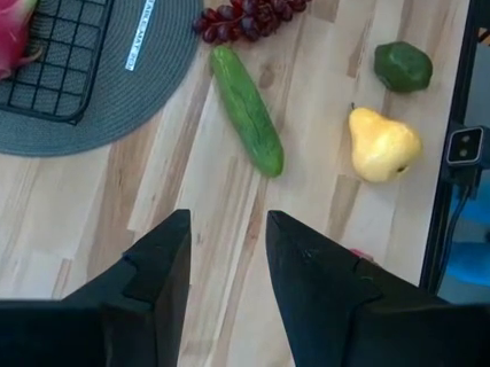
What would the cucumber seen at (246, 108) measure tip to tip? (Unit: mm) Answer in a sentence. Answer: The real-world length of the cucumber seen at (246, 108) comes to approximately 163 mm.
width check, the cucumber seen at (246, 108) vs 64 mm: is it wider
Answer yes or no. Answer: no
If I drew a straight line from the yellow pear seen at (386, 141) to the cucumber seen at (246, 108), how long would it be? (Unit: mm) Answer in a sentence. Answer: Taking depth into account, the yellow pear seen at (386, 141) and the cucumber seen at (246, 108) are 153 mm apart.
